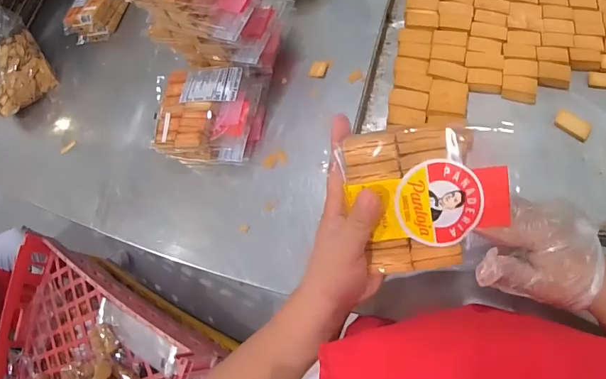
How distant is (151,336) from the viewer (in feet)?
3.378

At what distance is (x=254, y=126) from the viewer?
0.523 metres

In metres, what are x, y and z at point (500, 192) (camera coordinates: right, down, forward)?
(0.138, 0.002, 0.285)

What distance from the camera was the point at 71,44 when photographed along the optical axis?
0.771m

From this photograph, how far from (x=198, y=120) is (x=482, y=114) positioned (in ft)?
1.053

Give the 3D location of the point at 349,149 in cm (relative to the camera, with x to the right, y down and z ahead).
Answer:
(3.3, -2.9, 31.0)

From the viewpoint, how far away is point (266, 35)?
1.647 feet

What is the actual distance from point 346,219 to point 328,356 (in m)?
0.097

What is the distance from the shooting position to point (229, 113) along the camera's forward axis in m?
0.513

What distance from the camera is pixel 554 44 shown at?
40.2cm

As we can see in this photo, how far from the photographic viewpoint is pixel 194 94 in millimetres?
514

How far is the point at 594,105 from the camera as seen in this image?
0.380 m

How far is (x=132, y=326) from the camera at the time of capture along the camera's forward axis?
105.3cm

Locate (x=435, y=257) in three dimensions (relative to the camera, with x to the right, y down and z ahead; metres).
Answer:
(0.097, 0.051, 0.310)

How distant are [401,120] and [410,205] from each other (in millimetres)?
147
